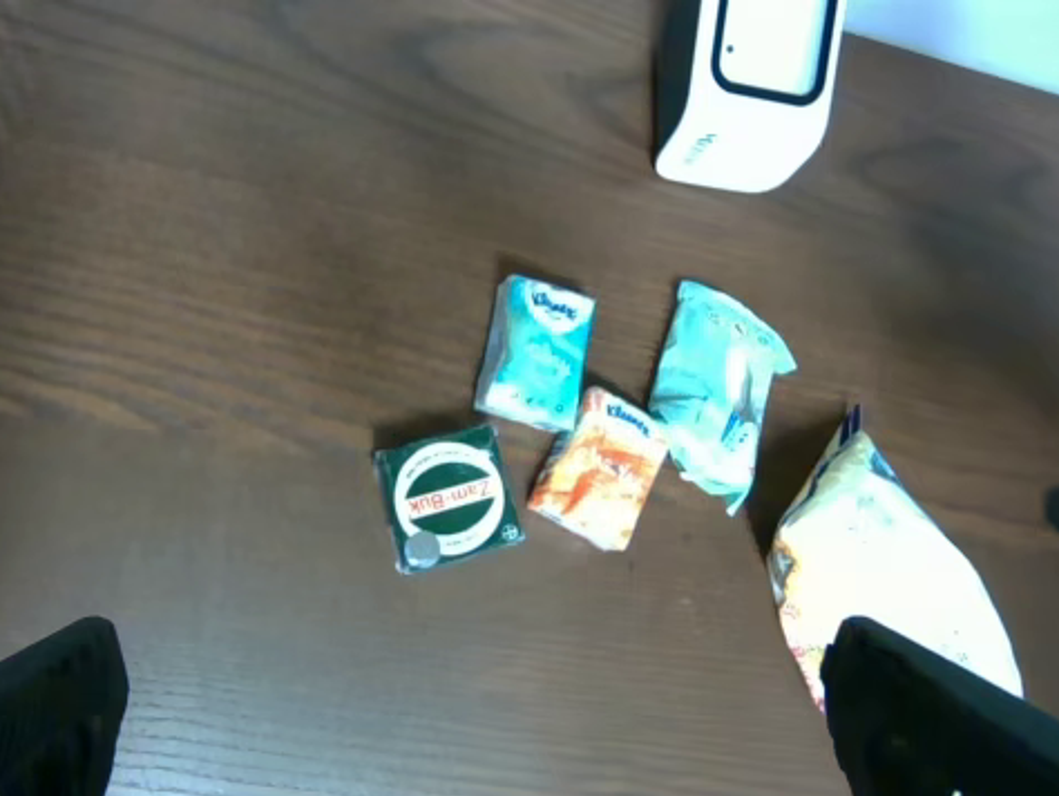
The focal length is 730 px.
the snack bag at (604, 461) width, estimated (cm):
5.4
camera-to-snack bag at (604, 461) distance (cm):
37.8
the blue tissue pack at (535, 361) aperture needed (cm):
5.2
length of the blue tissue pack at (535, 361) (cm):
7.5
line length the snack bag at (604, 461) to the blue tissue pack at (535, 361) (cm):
6.4
